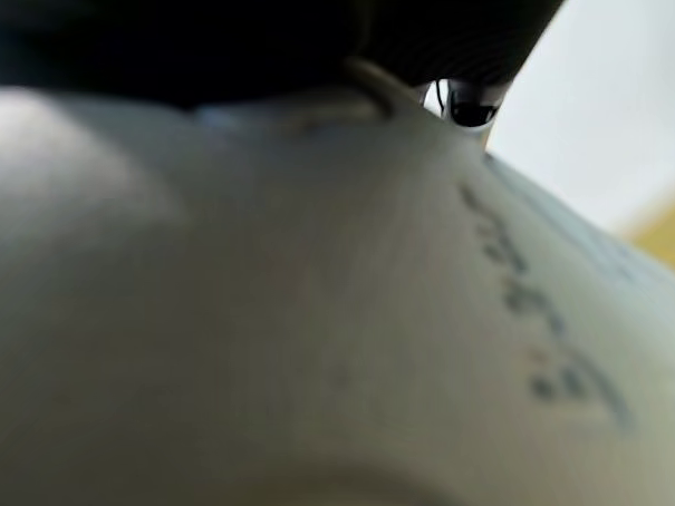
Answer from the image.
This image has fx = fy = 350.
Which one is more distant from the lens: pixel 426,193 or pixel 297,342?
pixel 426,193

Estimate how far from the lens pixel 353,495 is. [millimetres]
39

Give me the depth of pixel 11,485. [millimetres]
35

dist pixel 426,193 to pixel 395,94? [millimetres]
19

